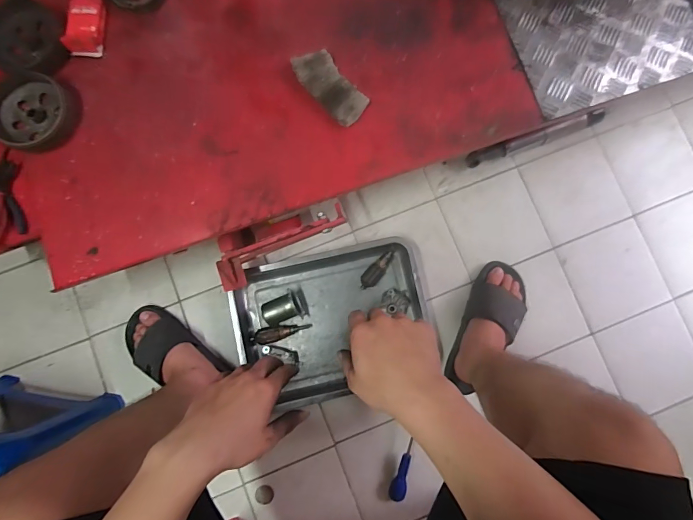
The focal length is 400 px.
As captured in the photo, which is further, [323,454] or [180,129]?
[323,454]

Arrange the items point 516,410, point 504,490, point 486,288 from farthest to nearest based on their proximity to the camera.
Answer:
point 486,288
point 516,410
point 504,490

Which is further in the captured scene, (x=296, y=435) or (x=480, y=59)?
(x=296, y=435)

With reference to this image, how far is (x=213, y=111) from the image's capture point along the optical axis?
2.437 ft

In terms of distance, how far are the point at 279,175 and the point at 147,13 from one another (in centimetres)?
40.4

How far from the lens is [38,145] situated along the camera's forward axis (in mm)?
751

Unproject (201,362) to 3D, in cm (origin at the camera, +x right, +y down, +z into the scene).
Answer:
(-28.3, 20.1, 79.5)

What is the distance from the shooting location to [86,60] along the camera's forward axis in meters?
0.762

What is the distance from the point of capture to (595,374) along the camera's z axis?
86.2 centimetres

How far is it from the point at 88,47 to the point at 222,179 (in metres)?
0.358

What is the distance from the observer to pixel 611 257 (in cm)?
88.1

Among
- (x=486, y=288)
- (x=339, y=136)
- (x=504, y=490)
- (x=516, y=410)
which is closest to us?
(x=504, y=490)

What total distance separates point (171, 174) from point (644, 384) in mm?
1075

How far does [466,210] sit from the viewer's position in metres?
0.890

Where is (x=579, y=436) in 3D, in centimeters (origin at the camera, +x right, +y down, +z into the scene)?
(21.1, 16.0, 35.4)

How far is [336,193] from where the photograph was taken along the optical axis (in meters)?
0.728

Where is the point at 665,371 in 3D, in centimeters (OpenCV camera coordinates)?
(71.0, 24.7, 86.3)

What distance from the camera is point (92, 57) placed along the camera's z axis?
2.510ft

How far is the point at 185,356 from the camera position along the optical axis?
784mm

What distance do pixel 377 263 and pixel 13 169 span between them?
2.302ft

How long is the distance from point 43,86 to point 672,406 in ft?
4.668

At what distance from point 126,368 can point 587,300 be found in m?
1.014

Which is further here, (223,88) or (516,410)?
(223,88)
